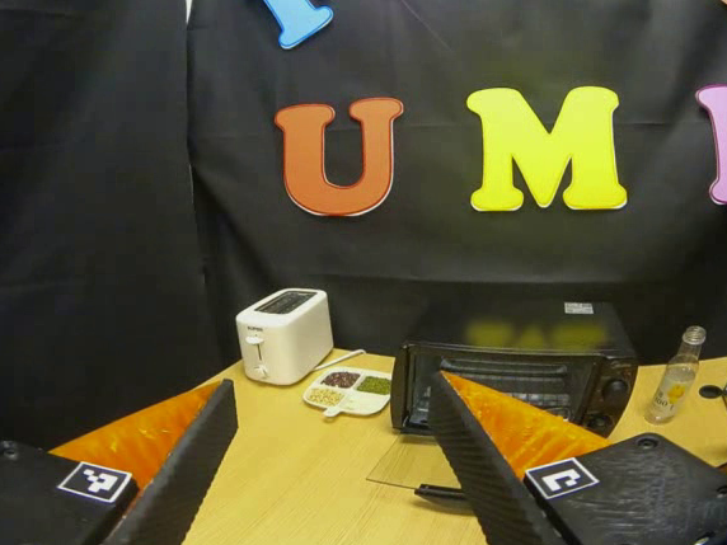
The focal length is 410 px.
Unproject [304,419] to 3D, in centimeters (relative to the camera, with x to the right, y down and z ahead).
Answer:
(-8.9, 27.2, 61.2)

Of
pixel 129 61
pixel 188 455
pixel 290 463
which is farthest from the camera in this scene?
pixel 129 61

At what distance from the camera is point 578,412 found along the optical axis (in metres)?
0.455

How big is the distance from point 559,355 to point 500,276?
0.359m

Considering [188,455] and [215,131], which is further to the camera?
[215,131]

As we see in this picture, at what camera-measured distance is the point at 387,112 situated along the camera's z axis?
799mm

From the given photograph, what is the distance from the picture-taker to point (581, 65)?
0.666 metres

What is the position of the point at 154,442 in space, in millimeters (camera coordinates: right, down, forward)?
(-59, 60, 99)

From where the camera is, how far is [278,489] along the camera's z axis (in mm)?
452

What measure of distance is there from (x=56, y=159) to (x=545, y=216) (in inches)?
38.93

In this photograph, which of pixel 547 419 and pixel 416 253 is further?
pixel 416 253

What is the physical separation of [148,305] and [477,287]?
709mm

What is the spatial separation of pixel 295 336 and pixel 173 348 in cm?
39.0

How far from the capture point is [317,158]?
0.846 metres

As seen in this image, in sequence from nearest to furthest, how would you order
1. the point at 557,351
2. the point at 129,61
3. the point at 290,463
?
the point at 557,351 < the point at 290,463 < the point at 129,61

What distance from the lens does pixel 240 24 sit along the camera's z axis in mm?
806

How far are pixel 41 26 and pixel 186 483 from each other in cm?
97.3

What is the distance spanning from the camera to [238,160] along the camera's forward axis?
861 millimetres

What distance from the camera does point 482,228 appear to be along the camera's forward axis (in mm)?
790

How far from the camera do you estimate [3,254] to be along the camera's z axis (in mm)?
546

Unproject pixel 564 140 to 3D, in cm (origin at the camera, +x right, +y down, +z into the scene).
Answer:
(41.6, -28.6, 71.3)

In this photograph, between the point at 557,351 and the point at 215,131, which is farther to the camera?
the point at 215,131

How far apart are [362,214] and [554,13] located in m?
0.680
